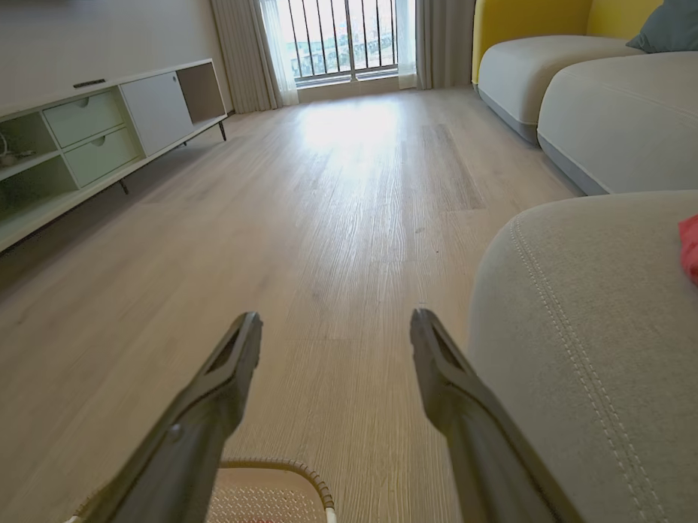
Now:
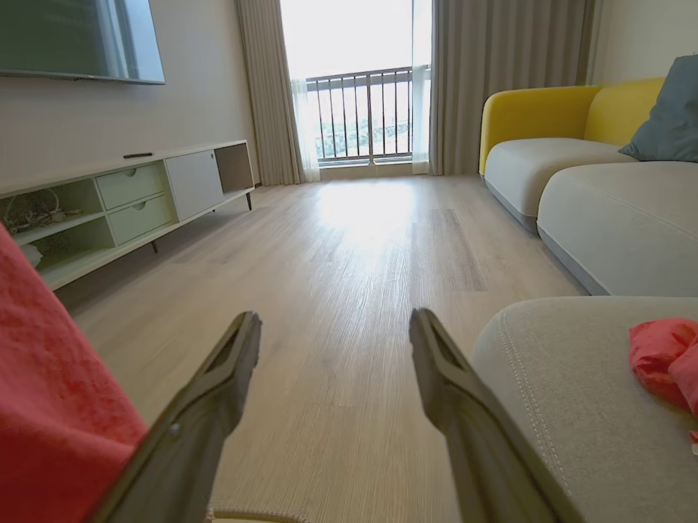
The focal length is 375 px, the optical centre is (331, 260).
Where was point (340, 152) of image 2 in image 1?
[318, 69]
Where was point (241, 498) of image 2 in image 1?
[236, 443]
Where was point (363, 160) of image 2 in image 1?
[344, 76]
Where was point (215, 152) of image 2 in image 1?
[177, 74]
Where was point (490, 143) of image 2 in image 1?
[483, 46]
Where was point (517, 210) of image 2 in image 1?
[515, 119]
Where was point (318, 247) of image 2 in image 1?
[301, 175]
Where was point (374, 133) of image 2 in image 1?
[355, 46]
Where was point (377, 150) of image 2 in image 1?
[359, 64]
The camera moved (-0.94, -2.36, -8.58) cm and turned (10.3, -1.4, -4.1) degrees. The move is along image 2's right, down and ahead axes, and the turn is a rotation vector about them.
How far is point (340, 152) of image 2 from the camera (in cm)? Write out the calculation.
Match in image 1: (318, 69)
Lens distortion: small
Without the rotation = (318, 69) rotated by (-10.3, 1.4, 4.1) degrees = (338, 147)
Parallax in y = 147 - 152 = -5 px, too small to triangulate
Estimated depth: about 362.7 cm
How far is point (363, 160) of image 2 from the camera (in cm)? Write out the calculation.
Match in image 1: (344, 76)
Lens distortion: small
Without the rotation = (344, 76) rotated by (-10.3, 1.4, 4.1) degrees = (362, 155)
Parallax in y = 155 - 160 = -5 px, too small to triangulate
Estimated depth: about 358.6 cm
